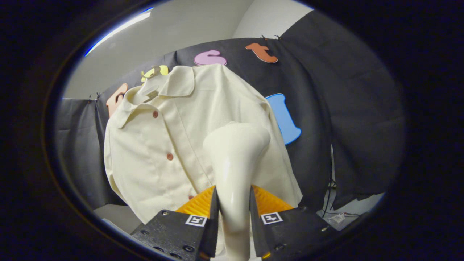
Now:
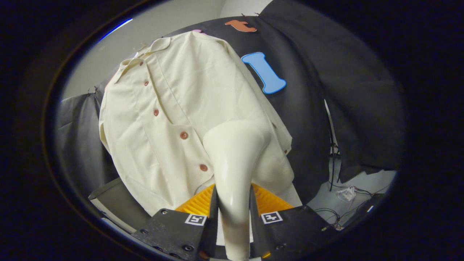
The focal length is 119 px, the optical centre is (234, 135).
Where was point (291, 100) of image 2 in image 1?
[303, 150]
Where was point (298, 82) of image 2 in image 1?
[312, 129]
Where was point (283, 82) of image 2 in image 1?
[299, 130]
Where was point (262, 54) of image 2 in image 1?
[282, 96]
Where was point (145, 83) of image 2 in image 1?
[166, 154]
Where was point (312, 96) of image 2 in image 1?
[322, 143]
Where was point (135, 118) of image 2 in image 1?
[159, 193]
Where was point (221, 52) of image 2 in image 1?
[268, 129]
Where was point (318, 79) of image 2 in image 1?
[330, 124]
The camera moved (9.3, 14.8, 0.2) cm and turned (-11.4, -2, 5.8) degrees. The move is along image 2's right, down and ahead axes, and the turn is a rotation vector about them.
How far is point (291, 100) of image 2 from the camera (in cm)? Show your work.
Match in image 1: (303, 150)
Lens distortion: too large to triangulate
Depth ≈ 54.1 cm
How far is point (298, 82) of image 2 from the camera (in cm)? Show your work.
Match in image 1: (312, 129)
Lens distortion: too large to triangulate
Depth ≈ 52.1 cm
